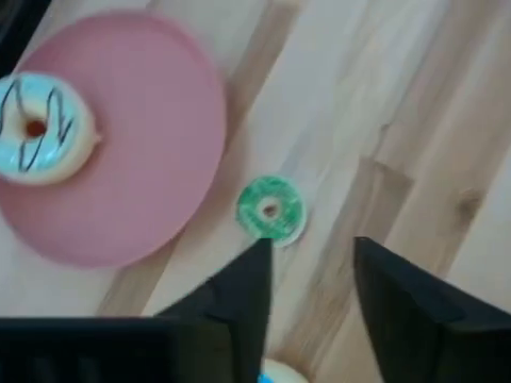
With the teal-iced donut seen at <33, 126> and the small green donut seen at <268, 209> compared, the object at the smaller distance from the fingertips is the small green donut.
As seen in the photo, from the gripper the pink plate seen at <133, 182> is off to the left.
